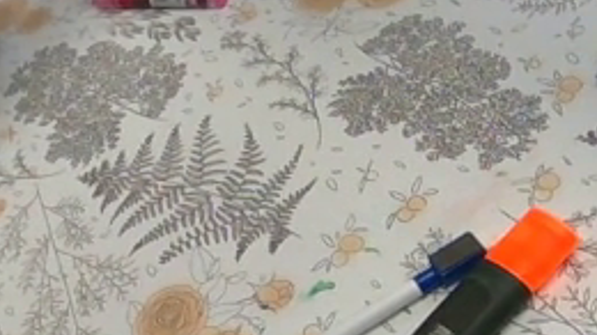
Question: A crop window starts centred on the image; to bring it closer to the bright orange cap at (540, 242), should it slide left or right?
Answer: right

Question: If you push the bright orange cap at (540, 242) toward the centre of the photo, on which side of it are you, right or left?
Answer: right

